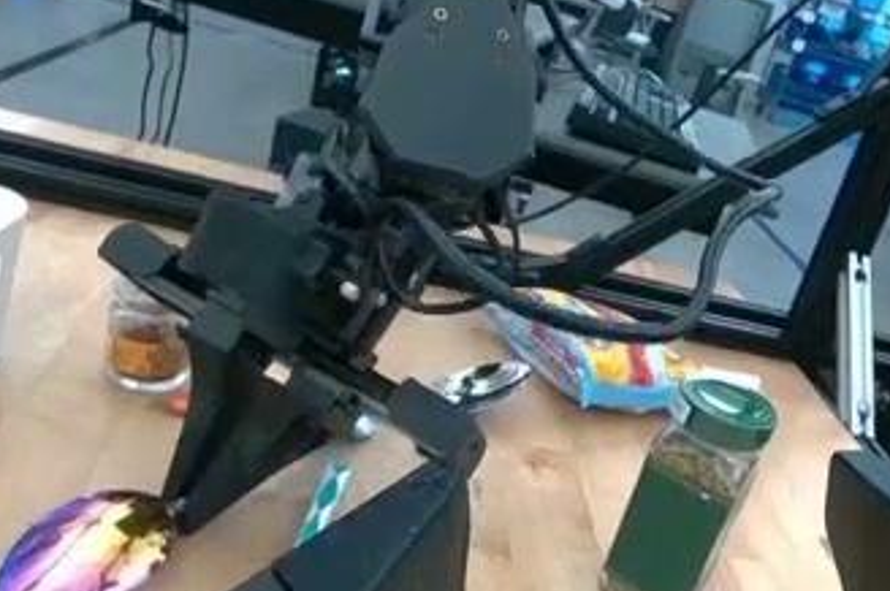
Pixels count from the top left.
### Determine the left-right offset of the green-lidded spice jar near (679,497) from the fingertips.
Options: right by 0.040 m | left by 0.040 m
right by 0.040 m

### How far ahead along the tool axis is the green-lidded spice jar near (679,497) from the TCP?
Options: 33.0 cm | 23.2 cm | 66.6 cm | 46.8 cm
23.2 cm

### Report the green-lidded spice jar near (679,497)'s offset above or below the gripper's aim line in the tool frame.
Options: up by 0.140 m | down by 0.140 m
down by 0.140 m

